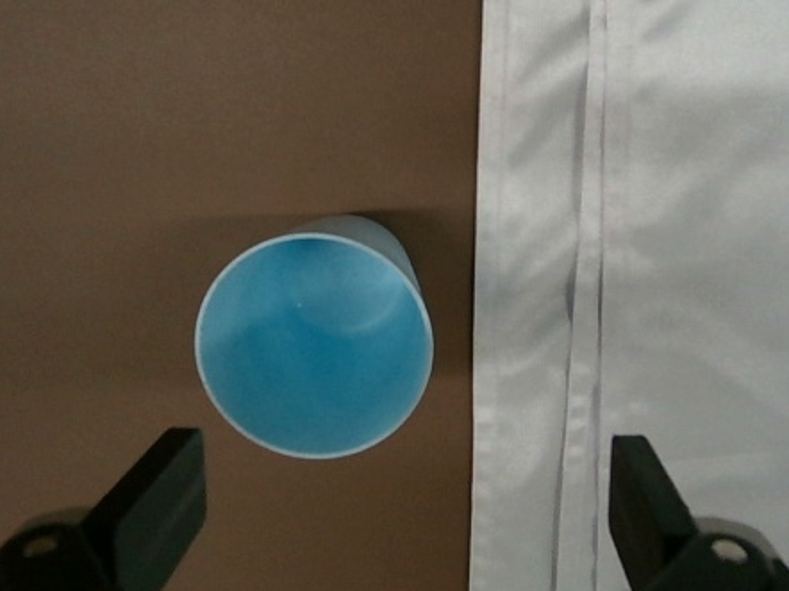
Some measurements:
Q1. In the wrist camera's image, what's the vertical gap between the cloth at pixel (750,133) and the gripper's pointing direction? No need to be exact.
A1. Up: 81 millimeters.

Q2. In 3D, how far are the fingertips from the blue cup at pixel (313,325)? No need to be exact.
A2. 151 millimeters.

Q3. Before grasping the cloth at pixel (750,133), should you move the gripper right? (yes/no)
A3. Yes.

